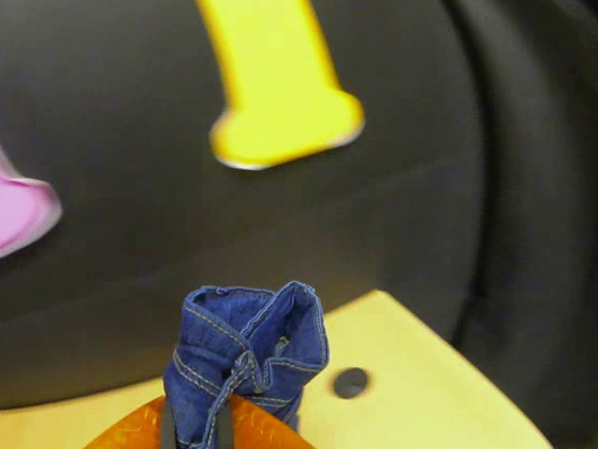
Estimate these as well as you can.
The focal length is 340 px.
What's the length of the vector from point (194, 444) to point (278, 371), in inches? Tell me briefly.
Measured point to point, point (194, 444) and point (278, 371) are 2.1 inches apart.
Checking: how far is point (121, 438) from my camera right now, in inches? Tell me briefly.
The range from the camera to point (121, 438) is 3.1 inches.
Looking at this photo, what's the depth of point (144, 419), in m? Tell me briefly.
The estimated depth of point (144, 419) from the camera is 0.095 metres.
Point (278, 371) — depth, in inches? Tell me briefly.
From where the picture was taken, point (278, 371) is about 5.3 inches away.
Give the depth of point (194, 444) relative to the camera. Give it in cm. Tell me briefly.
The distance from the camera to point (194, 444) is 8.7 centimetres.
